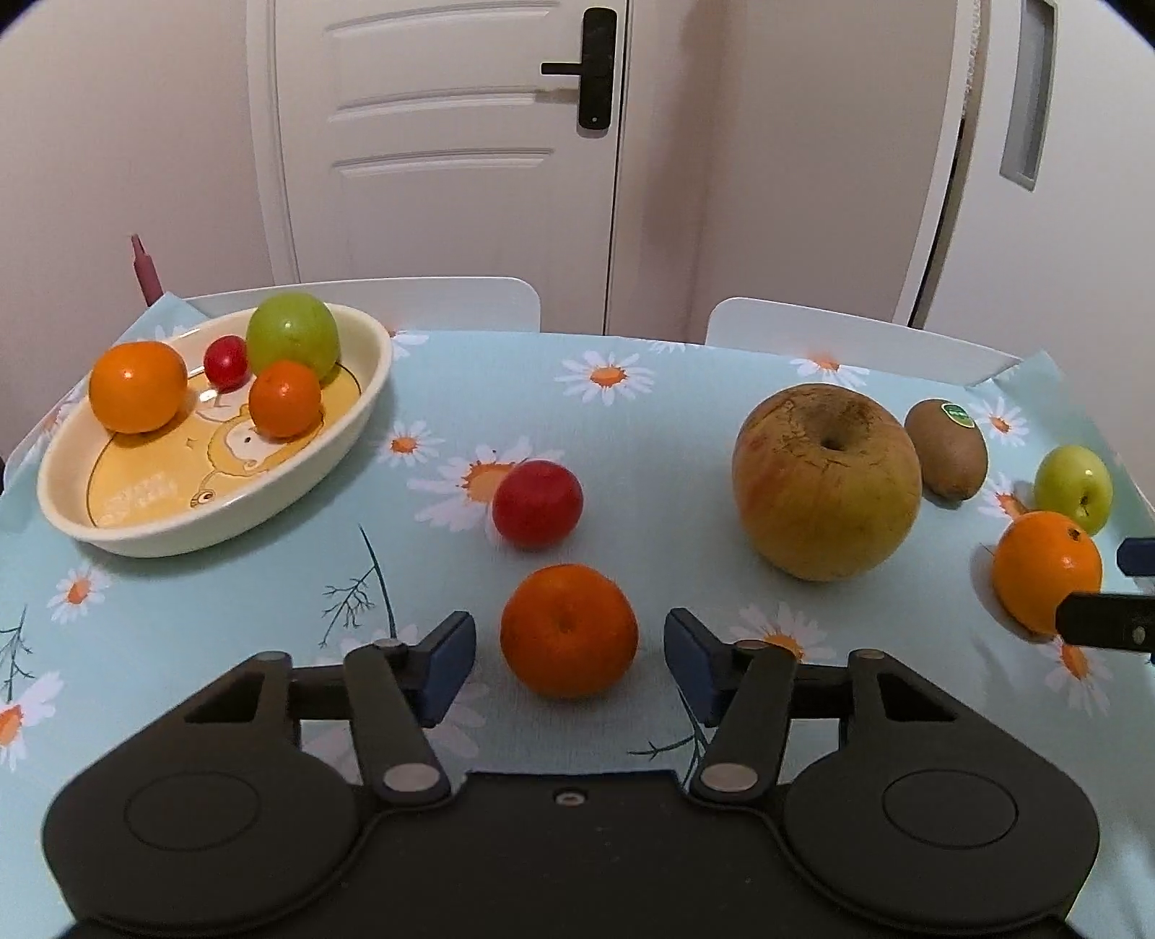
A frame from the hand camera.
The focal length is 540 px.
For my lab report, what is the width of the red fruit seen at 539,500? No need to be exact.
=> 30 mm
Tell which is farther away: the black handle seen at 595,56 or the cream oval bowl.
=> My answer is the black handle.
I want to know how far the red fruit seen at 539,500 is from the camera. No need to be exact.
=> Looks like 184 mm.
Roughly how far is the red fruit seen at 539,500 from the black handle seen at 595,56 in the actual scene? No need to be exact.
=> Roughly 1046 mm.
